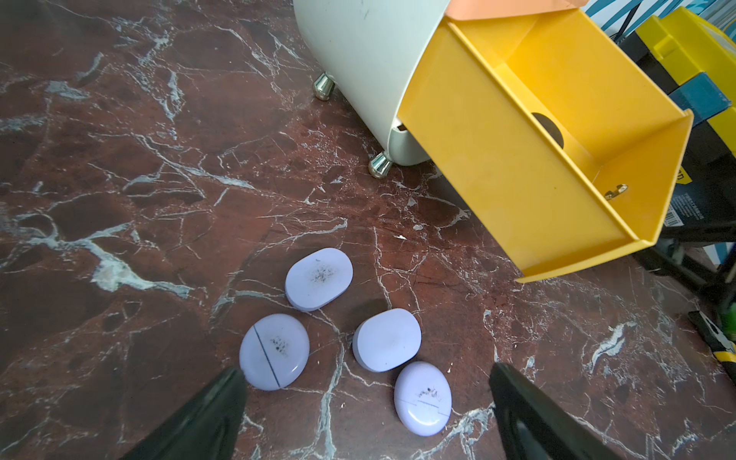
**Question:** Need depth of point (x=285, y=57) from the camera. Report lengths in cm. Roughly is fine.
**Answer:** Roughly 35 centimetres from the viewpoint.

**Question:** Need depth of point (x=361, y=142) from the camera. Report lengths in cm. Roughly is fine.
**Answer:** Roughly 33 centimetres from the viewpoint.

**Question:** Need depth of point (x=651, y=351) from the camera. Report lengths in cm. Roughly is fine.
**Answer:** Roughly 34 centimetres from the viewpoint.

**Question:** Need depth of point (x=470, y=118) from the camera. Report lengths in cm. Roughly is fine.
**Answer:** Roughly 17 centimetres from the viewpoint.

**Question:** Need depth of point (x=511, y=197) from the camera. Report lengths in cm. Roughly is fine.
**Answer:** Roughly 17 centimetres from the viewpoint.

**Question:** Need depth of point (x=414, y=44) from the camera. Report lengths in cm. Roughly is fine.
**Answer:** Roughly 16 centimetres from the viewpoint.

